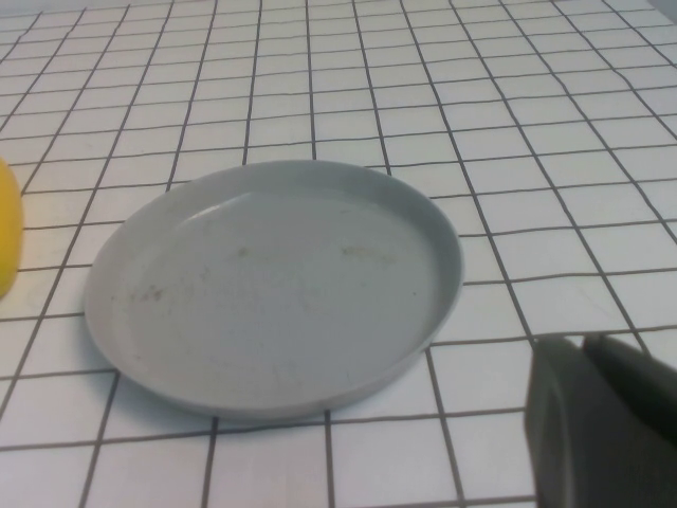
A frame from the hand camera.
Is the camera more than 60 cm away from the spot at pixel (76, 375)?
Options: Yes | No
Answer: No
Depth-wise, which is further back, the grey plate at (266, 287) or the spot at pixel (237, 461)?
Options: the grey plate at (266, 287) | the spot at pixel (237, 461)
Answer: the grey plate at (266, 287)
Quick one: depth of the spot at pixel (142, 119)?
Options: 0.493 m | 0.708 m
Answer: 0.493 m
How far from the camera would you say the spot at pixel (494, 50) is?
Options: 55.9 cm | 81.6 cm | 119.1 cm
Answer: 55.9 cm
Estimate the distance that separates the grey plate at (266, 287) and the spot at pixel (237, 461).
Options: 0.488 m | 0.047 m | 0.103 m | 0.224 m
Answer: 0.103 m
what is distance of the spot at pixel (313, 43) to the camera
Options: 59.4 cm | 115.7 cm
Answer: 59.4 cm
